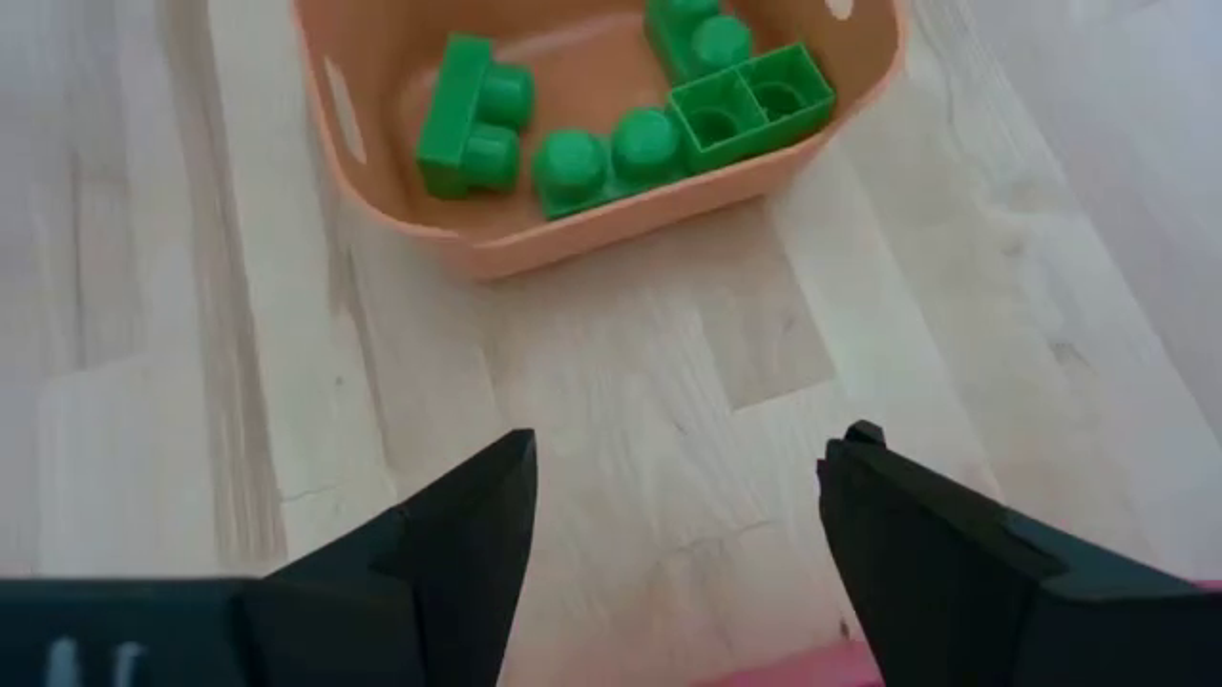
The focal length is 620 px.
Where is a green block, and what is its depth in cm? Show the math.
Pixel: (468, 145)
Endpoints: (458, 197), (492, 53)
Size in pixels = sqrt((492 - 458)^2 + (197 - 53)^2) = 148 px
Real size ≈ 6.5 cm
Distance = focal length * real size / size in pixels = 620 * 6.5 / 148 = 27.2 cm
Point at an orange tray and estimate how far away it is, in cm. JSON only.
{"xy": [371, 39], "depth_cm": 25.4}
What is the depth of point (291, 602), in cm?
4.0
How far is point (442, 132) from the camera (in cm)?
25.3
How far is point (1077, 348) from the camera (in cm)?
25.9
